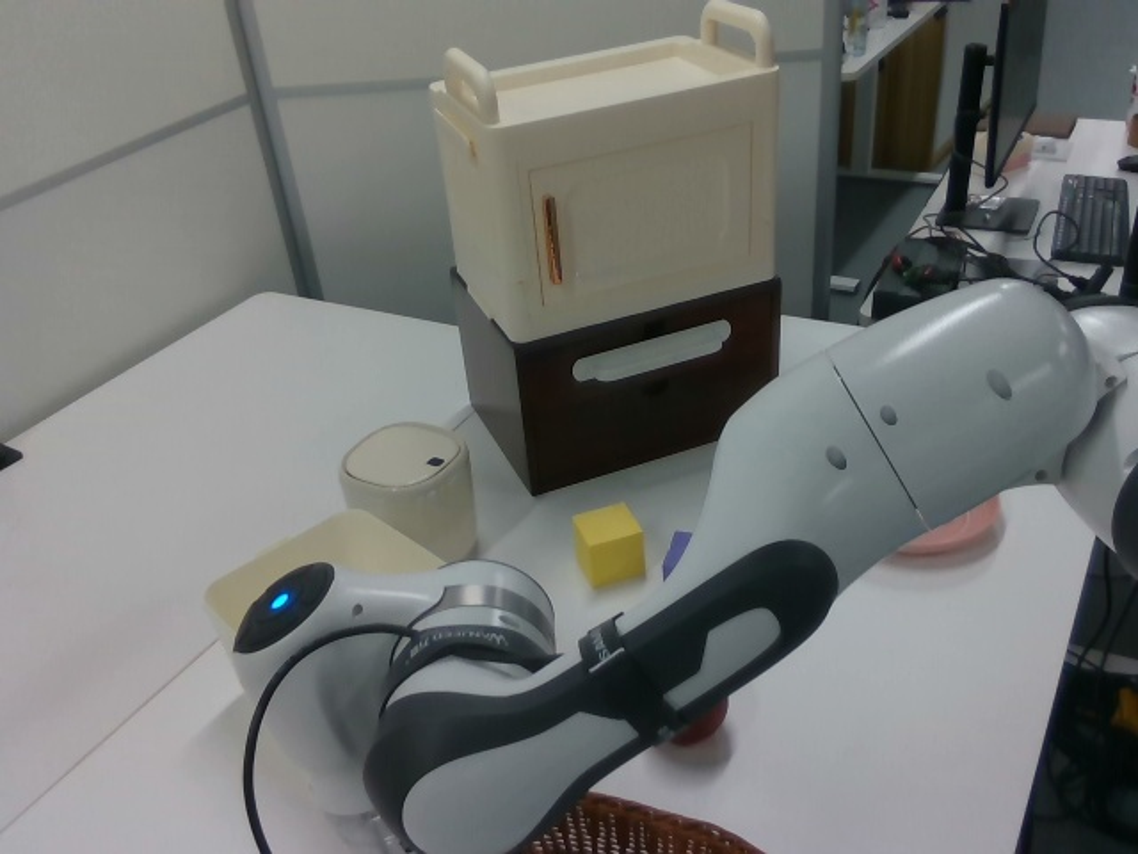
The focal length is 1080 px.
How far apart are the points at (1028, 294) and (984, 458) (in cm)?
8.4
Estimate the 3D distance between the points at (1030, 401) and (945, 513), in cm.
6.9
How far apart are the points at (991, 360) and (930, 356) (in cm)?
2.7
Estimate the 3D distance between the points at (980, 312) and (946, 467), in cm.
7.7
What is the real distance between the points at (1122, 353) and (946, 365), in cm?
11.1
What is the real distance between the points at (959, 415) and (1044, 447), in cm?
5.2
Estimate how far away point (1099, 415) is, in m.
0.55
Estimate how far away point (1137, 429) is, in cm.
52.2
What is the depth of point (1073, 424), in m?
0.53
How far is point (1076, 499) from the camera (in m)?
0.56
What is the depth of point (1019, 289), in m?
0.54
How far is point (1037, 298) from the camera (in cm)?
53.1
